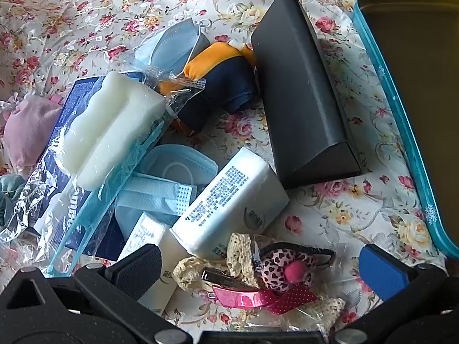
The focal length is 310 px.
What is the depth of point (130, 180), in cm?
19.4
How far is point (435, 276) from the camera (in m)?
0.08
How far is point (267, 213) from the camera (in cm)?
20.2
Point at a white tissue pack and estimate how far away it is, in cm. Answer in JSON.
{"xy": [246, 196], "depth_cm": 17.9}
